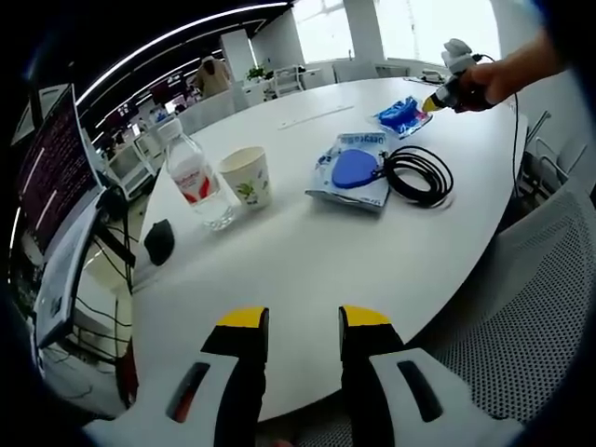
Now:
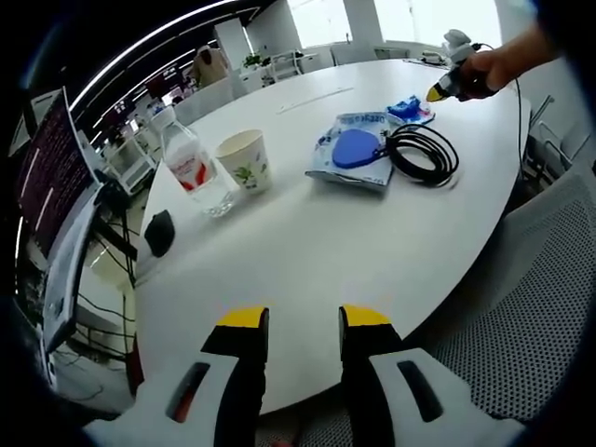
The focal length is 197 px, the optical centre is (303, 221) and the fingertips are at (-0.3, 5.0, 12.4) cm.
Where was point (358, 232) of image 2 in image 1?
[354, 250]
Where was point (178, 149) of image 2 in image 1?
[183, 161]
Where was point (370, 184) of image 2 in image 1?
[367, 205]
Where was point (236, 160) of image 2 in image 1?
[238, 176]
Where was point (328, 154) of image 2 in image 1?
[327, 173]
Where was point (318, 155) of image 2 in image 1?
[317, 174]
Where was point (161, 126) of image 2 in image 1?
[168, 137]
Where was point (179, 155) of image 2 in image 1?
[184, 168]
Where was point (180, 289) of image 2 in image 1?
[178, 298]
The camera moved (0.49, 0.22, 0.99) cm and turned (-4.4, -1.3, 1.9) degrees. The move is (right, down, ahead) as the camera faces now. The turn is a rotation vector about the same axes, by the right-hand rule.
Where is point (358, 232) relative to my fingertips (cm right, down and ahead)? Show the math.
Match in image 1: (354, 250)
Lens distortion: small
Corrected for the turn = (354, 250) rotated by (4.4, 1.3, -1.9) degrees = (359, 233)
Parallax in x = 359 - 358 = 1 px, too small to triangulate
Estimated depth ≈ 20.6 cm
Right of the camera = (x - centre x) × depth / focal length = (358 - 303) × 20.6 / 197 = 5.8 cm
Down from the camera = (y - centre y) × depth / focal length = (232 - 221) × 20.6 / 197 = 1.2 cm
Offset = (right, down, depth) - fingertips = (5.8, 1.2, 20.6) - (-0.3, 5.0, 12.4) = (6.1, -3.8, 8.2) cm
Between the fingers? no
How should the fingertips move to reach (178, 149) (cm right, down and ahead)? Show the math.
Match in image 1: (183, 161)
Lens distortion: too large to triangulate
Estimated depth ≈ 18.9 cm
Right of the camera ≈ -15.0 cm
Down from the camera ≈ -8.6 cm
Offset = (right, down, depth) - fingertips = (-15.0, -8.6, 18.9) - (-0.3, 5.0, 12.4) = (-14.7, -13.6, 6.5) cm
Between the fingers? no
